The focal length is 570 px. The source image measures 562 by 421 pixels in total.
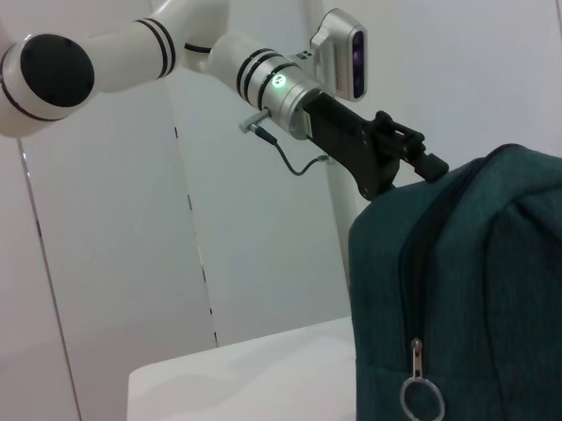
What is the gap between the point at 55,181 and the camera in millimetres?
1456

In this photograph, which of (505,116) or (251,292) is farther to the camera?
(251,292)

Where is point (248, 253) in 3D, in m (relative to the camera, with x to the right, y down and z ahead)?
(-0.086, 0.115, 1.506)

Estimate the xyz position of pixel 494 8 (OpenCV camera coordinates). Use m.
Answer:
(0.275, -0.262, 0.742)

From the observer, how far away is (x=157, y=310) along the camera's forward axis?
1.495 m

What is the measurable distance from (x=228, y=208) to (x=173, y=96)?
31.7cm

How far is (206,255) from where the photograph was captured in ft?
4.955

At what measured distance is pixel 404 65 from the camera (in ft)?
3.188

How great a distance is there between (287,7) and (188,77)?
298 mm

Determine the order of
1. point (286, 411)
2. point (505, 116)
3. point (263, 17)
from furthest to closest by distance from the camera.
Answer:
point (263, 17) → point (505, 116) → point (286, 411)

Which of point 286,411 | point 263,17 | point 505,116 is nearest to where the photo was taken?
point 286,411

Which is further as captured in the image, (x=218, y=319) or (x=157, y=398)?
(x=218, y=319)

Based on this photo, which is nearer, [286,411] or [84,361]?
[286,411]

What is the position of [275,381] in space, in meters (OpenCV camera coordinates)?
(-0.006, 0.186, 0.622)

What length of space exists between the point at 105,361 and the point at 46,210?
1.332 feet

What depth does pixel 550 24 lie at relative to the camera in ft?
2.173

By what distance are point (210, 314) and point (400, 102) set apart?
80.1 centimetres

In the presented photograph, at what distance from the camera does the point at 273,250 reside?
1.500 meters

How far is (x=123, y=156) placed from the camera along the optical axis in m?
1.473

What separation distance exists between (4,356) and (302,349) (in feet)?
3.159

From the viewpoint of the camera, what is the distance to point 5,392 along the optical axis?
4.490 ft

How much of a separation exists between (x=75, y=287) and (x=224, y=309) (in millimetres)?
379

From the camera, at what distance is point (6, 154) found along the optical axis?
1.433m
